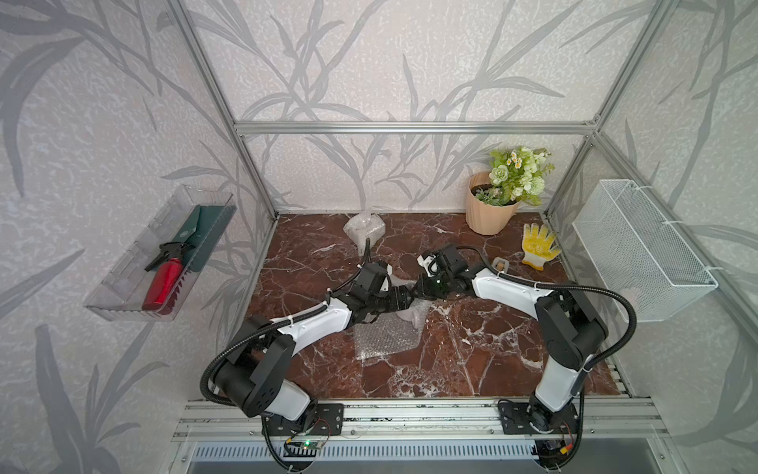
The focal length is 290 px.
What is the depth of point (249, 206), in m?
1.10
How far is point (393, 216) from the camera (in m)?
1.23
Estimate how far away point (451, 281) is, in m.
0.72
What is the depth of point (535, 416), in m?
0.67
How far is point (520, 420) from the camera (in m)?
0.74
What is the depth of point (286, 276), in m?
1.04
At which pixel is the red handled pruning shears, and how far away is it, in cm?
(166, 268), 62.1 cm
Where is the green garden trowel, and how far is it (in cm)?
(204, 227), 74.0 cm
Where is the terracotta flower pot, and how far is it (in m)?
(478, 212), 1.051 m
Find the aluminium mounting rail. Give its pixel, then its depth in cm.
(460, 420), 76.5 cm
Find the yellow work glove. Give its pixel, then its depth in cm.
(536, 246), 111.4 cm
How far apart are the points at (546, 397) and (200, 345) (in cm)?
91.1
